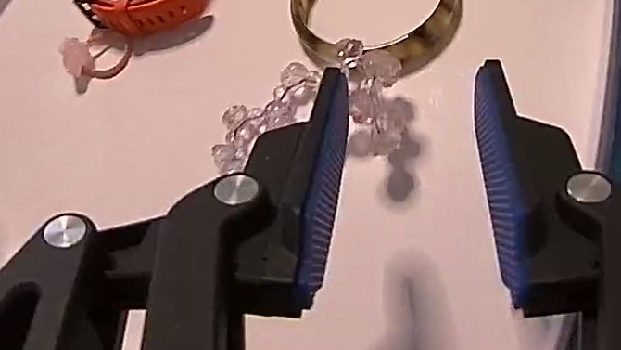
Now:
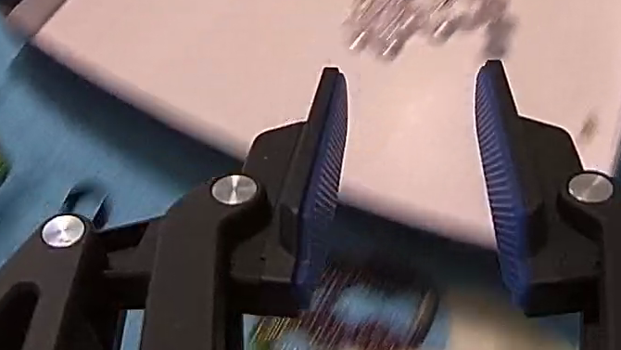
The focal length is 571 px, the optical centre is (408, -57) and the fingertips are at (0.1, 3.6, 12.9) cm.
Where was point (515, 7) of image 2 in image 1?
[423, 122]
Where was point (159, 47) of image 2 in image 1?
[24, 175]
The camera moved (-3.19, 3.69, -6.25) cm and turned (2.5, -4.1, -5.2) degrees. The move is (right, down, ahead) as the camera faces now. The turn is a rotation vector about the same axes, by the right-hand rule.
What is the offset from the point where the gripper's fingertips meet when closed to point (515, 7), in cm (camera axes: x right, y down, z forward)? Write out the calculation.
Same point in image 1: (423, 122)
Lens distortion: small
Without the rotation = (423, 122) rotated by (-2.5, 4.1, 5.2) degrees = (447, 153)
Disparity in y = 153 − 7 = 146 px
Pixels from centre = 153 − (-57) = 210 px
Depth = (focal length × move down − pixels from centre × move ahead) / disparity = (571 × 3.69 − 210 × (-6.25)) / 146 = (2106.99 − (-1312.5)) / 146 = 3419.49 / 146 = 23.4 cm
Right of the camera = (x − centre x) × depth / focal length = (515 − 408) × 23.4 / 571 = 4.4 cm
Down from the camera = (y − centre y) × depth / focal length = (7 − (-57)) × 23.4 / 571 = 2.6 cm
Offset = (right, down, depth) − fingertips = (4.4, 2.6, 23.4) − (0.1, 3.6, 12.9) = (4.3, -1.0, 10.5) cm
Between the fingers? no
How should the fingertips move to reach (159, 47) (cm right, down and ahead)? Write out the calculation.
Same point in image 1: (24, 175)
Lens distortion: too large to triangulate
Estimated depth ≈ 24.7 cm
Right of the camera ≈ -11.7 cm
Down from the camera ≈ 4.9 cm
Offset = (right, down, depth) − fingertips = (-11.7, 4.9, 24.7) − (0.1, 3.6, 12.9) = (-11.8, 1.3, 11.8) cm
Between the fingers? no
